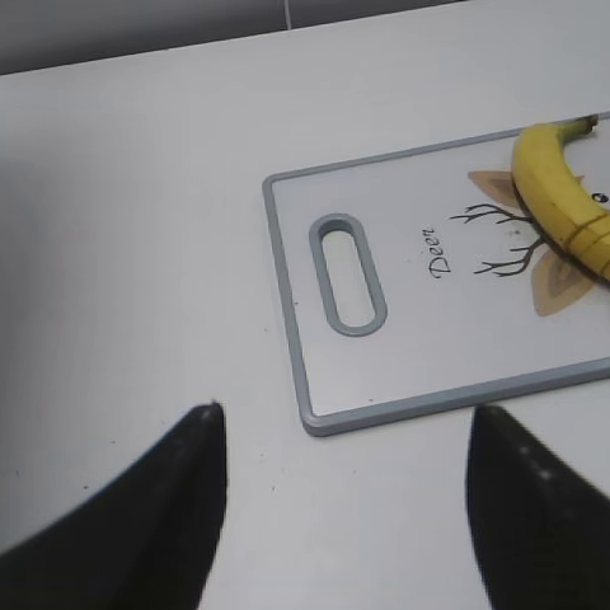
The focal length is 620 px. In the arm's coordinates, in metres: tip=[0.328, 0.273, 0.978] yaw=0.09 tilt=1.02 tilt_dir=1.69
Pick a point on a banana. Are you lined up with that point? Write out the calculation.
Banana: at (575, 221)
Where the gripper would land, going straight down: below the image
Error right in the image ≈ 0.142 m
Error up in the image ≈ 0.223 m
Image right, in the arm's axes = (cos(yaw), sin(yaw)) = (cos(0.09), sin(0.09)) = (0.996, 0.090)
Image up, in the arm's axes = (-sin(yaw), cos(yaw)) = (-0.090, 0.996)
Move = error right * image right + error up * image up = 0.142 * (0.996, 0.090) + 0.223 * (-0.090, 0.996) = (0.121, 0.235) m
Target = tip + move = (0.328, 0.273) + (0.121, 0.235) = (0.449, 0.508) m
Distance to move = sqrt(0.121^2 + 0.235^2) = 0.264 m
Lined up (within 0.02 m)? 0.264 >= 0.02, so no
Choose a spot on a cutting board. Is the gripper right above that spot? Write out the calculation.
Cutting board: at (481, 317)
Where the gripper would land, going straight down: below the image
Error right in the image ≈ 0.081 m
Error up in the image ≈ 0.172 m
Image right, in the arm's axes = (cos(yaw), sin(yaw)) = (cos(0.09), sin(0.09)) = (0.996, 0.090)
Image up, in the arm's axes = (-sin(yaw), cos(yaw)) = (-0.090, 0.996)
Move = error right * image right + error up * image up = 0.081 * (0.996, 0.090) + 0.172 * (-0.090, 0.996) = (0.065, 0.179) m
Target = tip + move = (0.328, 0.273) + (0.065, 0.179) = (0.393, 0.452) m
Distance to move = sqrt(0.065^2 + 0.179^2) = 0.190 m
Lined up (within 0.02 m)? 0.190 >= 0.02, so no
